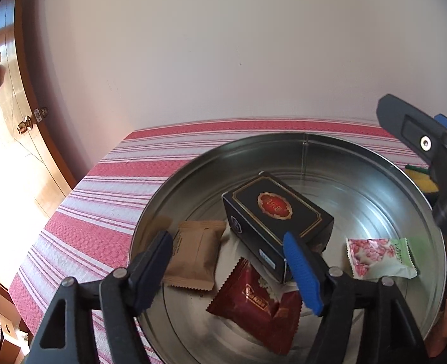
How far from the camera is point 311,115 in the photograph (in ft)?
1.430

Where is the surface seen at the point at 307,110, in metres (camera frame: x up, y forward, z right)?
(0.179, 0.430, 0.209)

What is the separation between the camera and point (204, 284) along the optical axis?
0.147 metres

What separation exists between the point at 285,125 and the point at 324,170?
206mm

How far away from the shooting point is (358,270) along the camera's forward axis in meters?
0.122

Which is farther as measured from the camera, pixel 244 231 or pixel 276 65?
pixel 276 65

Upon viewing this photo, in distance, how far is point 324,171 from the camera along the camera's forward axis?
227mm

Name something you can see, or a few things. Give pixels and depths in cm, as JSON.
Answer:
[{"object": "black box", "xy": [273, 217], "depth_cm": 14.5}, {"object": "round metal tin", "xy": [392, 169], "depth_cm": 14.5}]

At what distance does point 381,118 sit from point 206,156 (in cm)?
47.8

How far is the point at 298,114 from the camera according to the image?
1.455 ft

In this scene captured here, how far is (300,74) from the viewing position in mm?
377

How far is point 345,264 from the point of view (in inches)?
5.68

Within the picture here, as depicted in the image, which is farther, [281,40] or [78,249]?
[281,40]

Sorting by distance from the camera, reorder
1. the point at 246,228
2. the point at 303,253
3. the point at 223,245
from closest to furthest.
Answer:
the point at 303,253 < the point at 246,228 < the point at 223,245

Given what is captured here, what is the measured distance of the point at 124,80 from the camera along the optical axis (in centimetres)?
46.9

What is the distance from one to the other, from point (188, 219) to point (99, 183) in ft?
0.861

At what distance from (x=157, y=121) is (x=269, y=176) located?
47.2 centimetres

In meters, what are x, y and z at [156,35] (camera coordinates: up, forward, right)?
(0.372, 0.373, -0.172)
